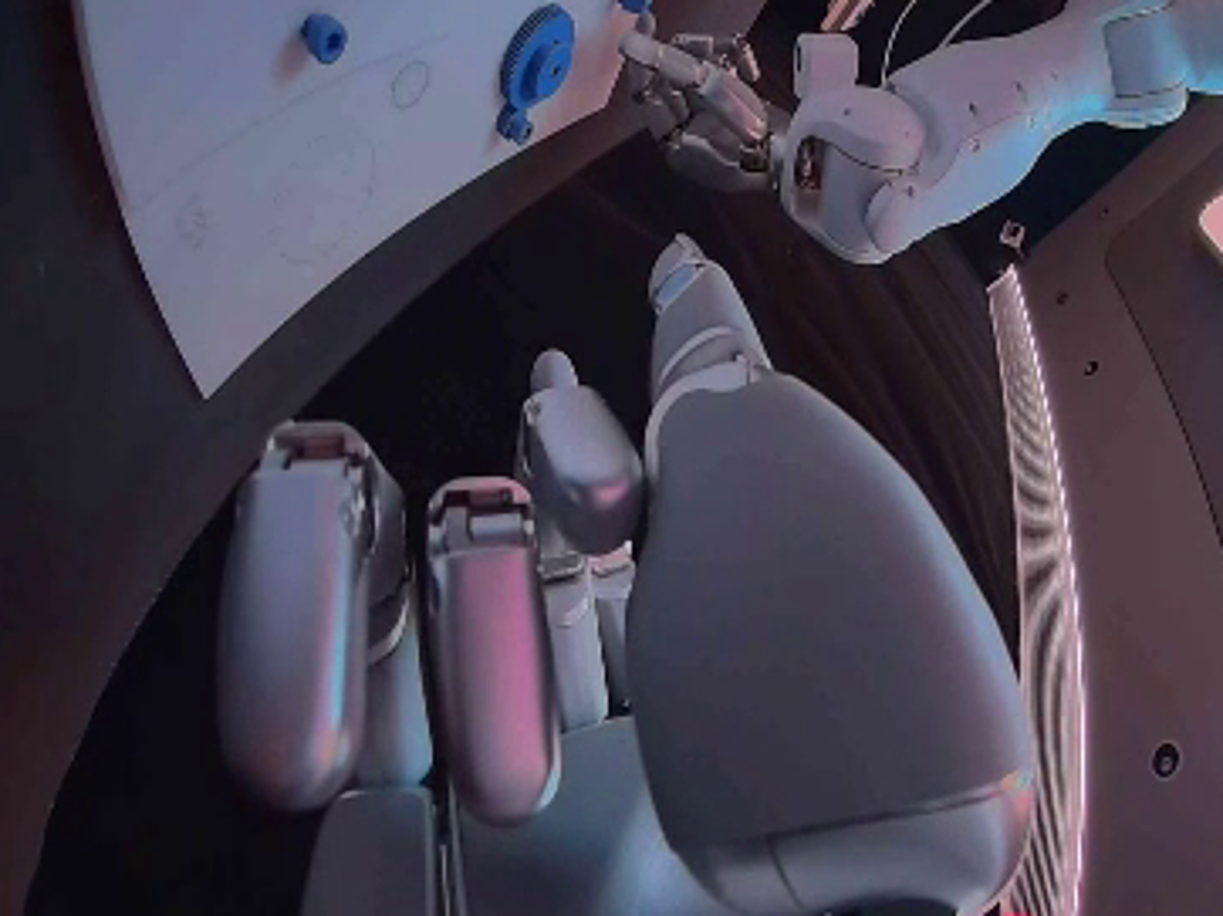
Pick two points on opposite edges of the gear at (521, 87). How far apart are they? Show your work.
Real size ≈ 7.8 cm
Edge pixels: (497, 129), (566, 13)
Apparent size = √((566 − 497)² + (129 − 13)²) = 135 px
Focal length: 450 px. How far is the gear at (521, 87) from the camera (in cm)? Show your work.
Depth = focal length × real size ÷ apparent size = 450 × 7.8 ÷ 135 = 26.0 cm
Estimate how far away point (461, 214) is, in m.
0.332
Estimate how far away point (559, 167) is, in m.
0.443
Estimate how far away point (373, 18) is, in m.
0.129
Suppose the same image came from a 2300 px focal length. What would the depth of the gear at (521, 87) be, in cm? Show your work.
Depth = focal length × real size ÷ apparent size = 2300 × 7.8 ÷ 135 = 132.9 cm
